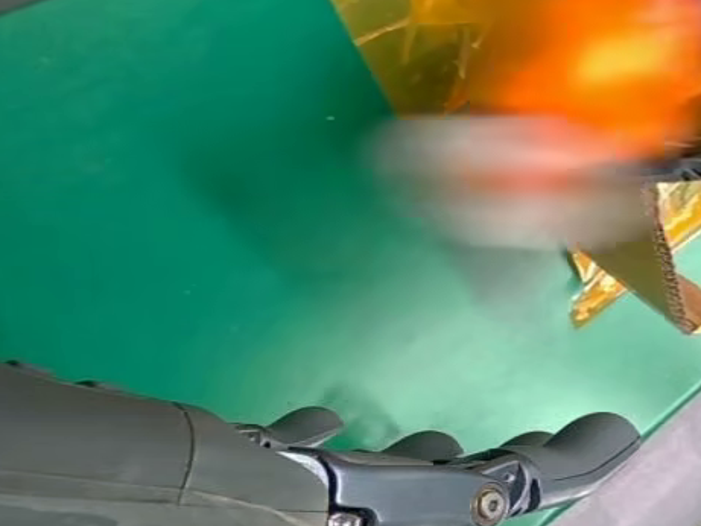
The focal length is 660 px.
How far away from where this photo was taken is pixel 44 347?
25.4 centimetres

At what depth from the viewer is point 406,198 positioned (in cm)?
29.6

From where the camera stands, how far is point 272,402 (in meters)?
0.31

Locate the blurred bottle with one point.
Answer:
[580, 64]

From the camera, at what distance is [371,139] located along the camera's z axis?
27.7 cm
